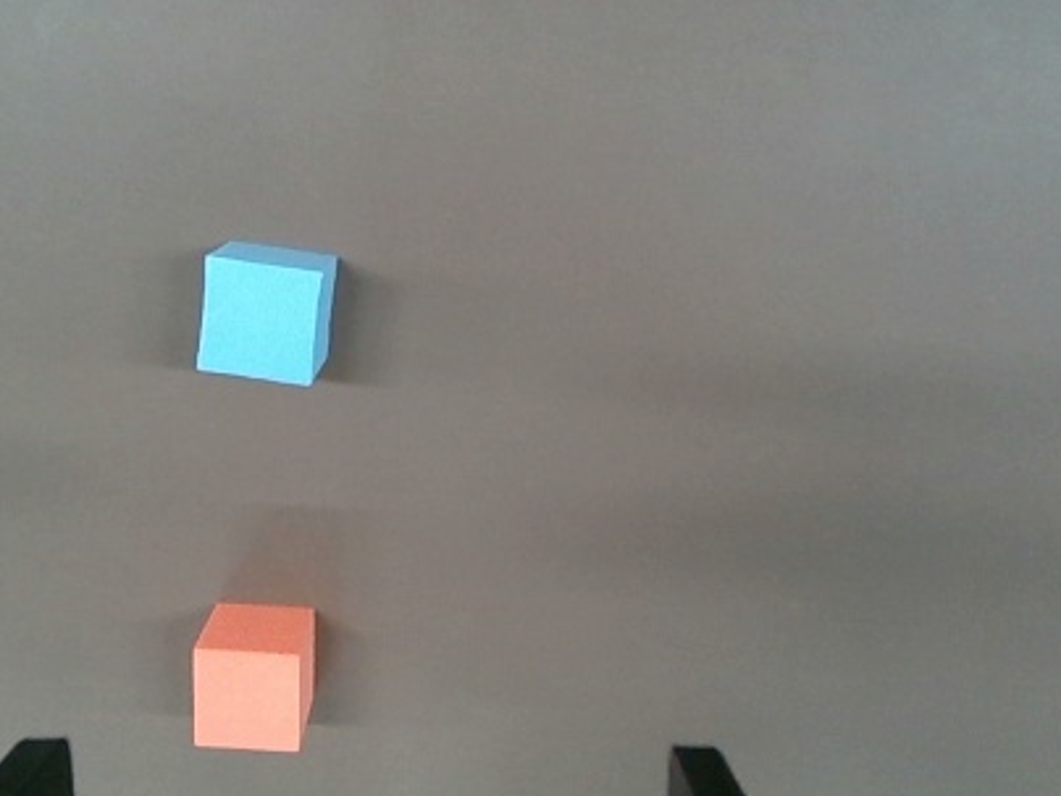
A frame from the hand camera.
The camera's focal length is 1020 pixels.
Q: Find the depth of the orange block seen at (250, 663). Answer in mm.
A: About 568 millimetres from the camera.
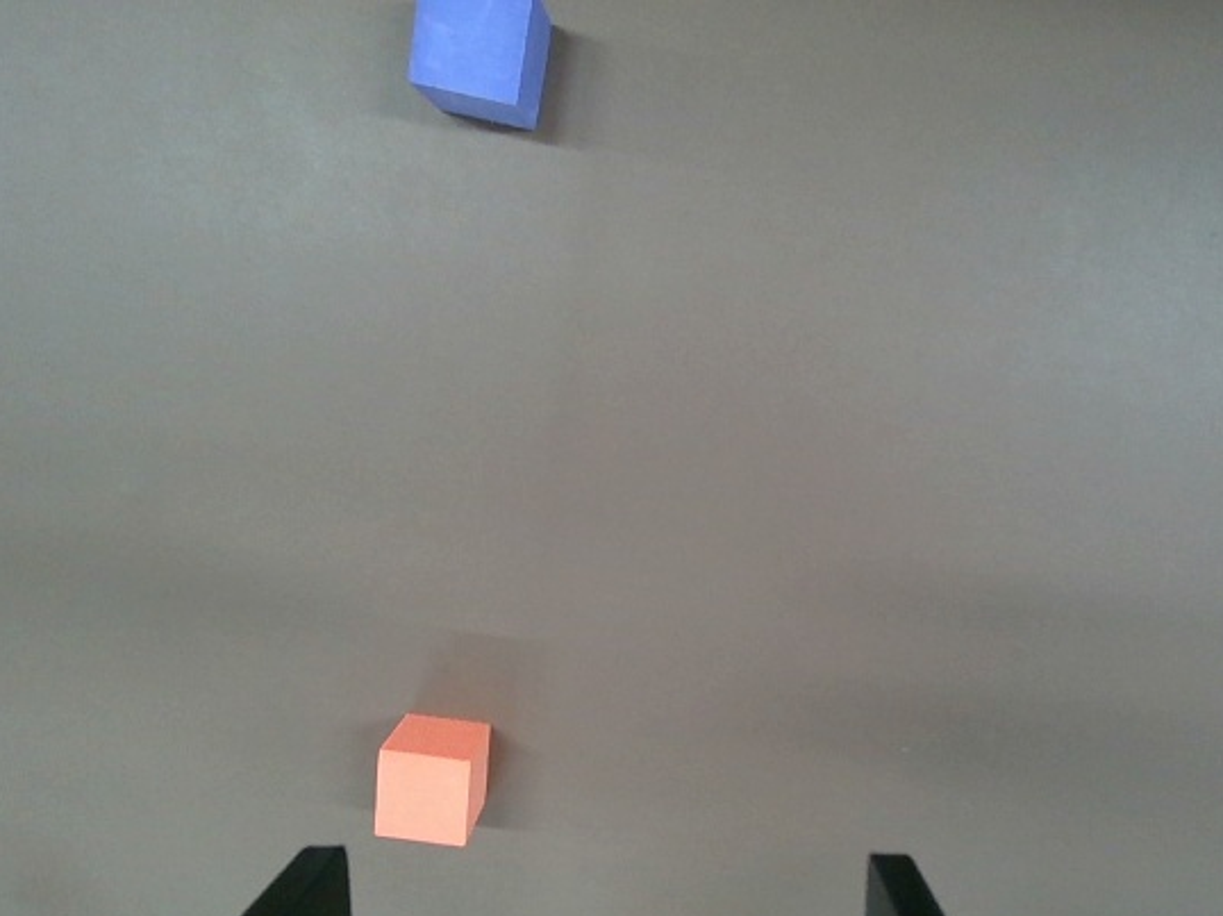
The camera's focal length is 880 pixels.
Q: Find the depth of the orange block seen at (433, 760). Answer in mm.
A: About 565 millimetres from the camera.
